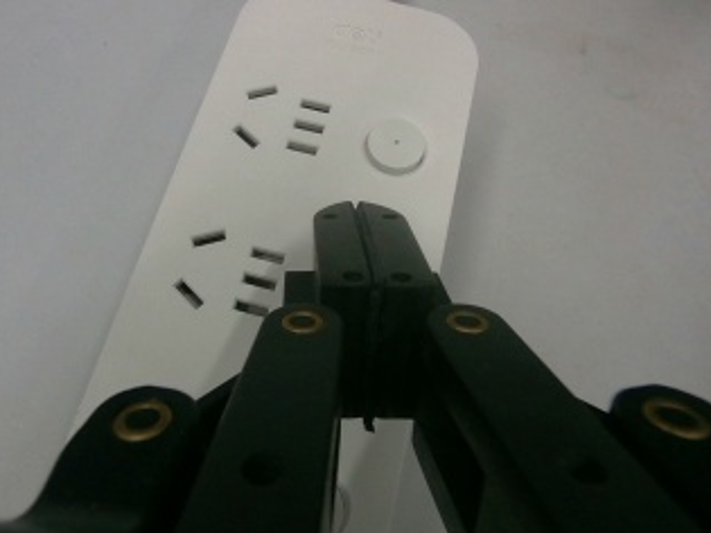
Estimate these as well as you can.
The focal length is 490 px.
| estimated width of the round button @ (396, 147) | 1.5 cm |
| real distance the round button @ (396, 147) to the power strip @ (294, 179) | 2.6 cm |
